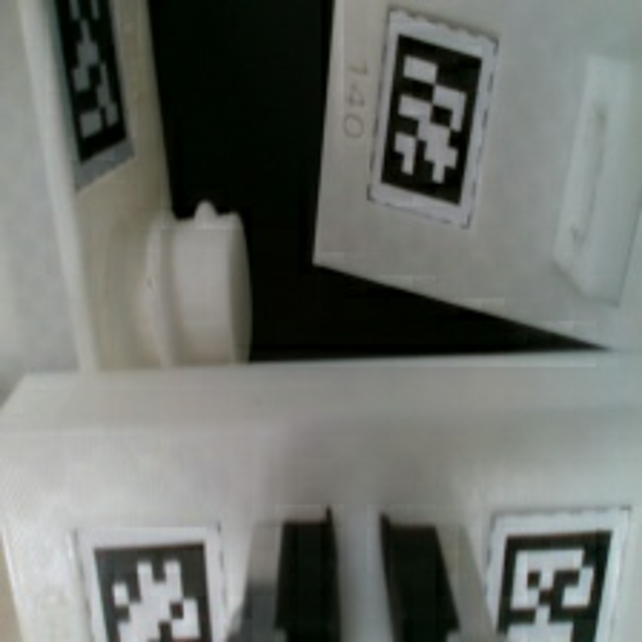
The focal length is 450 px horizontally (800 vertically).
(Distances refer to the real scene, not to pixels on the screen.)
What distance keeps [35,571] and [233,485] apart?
3.5 centimetres

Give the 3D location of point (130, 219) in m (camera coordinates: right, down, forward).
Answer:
(-0.043, -0.012, 0.099)

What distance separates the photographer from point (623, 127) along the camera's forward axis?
90 mm

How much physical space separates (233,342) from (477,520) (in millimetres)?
51

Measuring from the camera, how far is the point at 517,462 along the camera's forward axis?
3.01 inches

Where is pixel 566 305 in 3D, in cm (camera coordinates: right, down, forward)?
(6.0, -0.1, 11.3)

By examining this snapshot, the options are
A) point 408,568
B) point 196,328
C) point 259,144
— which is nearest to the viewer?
point 408,568

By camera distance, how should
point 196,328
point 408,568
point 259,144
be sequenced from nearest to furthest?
point 408,568
point 196,328
point 259,144

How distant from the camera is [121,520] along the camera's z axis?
0.250ft

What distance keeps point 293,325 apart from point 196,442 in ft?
0.191

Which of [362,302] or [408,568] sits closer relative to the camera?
[408,568]

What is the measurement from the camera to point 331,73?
0.346ft

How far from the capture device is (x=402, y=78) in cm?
10.5

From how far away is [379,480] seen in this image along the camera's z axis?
7.6 cm

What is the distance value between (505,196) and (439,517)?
0.052m

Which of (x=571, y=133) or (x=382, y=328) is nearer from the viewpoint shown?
(x=571, y=133)

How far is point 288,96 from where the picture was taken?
11.8 cm

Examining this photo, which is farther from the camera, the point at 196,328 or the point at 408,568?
the point at 196,328

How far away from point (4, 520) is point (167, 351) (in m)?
0.031

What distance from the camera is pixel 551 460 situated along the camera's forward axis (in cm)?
7.6

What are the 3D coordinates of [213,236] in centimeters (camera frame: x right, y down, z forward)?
(-2.3, -0.9, 9.4)

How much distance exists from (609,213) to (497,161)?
0.079 feet

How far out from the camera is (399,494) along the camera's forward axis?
7.7 cm
